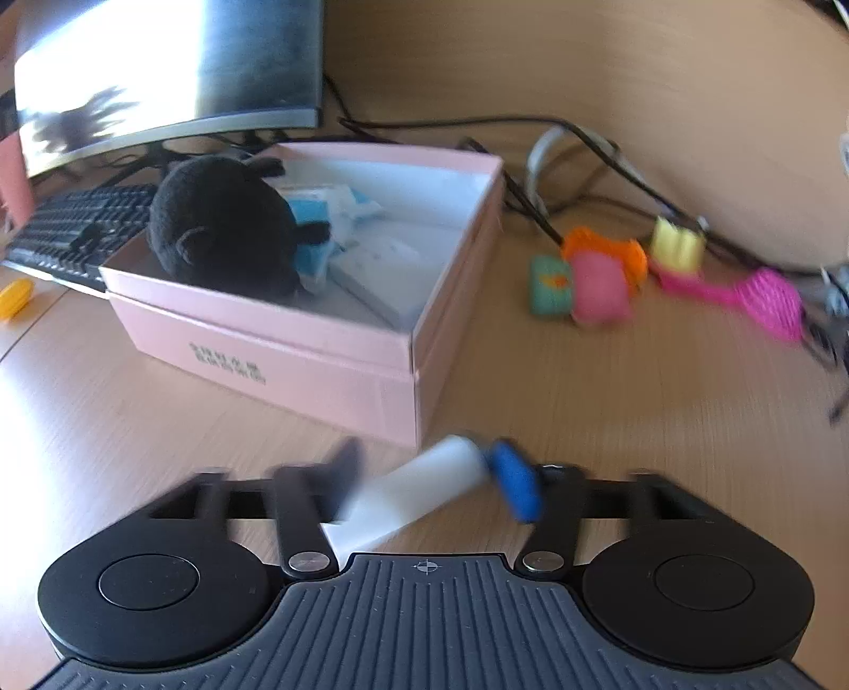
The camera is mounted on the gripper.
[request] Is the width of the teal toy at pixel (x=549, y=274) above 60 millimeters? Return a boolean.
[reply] false
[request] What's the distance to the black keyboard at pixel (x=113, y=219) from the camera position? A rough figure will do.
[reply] 279 millimeters
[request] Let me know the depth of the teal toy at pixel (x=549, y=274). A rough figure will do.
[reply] 225 millimeters
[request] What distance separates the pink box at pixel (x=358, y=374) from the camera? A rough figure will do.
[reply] 148 millimeters
